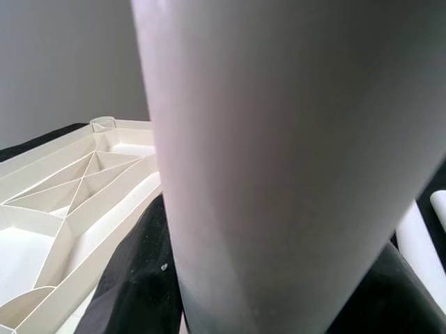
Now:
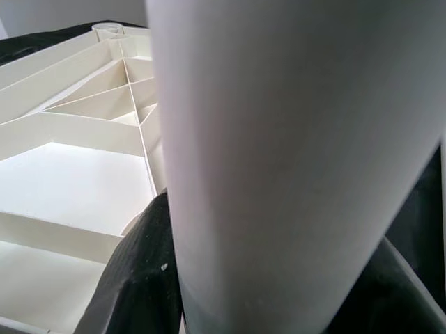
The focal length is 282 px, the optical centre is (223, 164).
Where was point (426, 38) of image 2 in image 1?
out of view
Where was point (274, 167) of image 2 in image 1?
out of view
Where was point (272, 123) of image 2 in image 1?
out of view
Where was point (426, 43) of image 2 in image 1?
out of view
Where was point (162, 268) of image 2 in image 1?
on the gripper
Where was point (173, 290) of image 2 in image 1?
on the gripper
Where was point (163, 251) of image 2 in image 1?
on the gripper
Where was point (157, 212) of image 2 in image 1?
on the gripper
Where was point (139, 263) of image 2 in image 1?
on the gripper
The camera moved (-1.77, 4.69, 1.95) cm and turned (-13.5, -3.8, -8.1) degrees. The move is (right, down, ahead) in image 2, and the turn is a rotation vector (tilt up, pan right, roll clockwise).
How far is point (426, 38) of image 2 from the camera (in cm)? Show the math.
Same point in image 1: out of view, so can't triangulate
Depth by eye ≈ 3.7 cm
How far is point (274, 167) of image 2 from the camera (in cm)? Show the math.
Same point in image 1: out of view, so can't triangulate
Depth by eye ≈ 4.6 cm
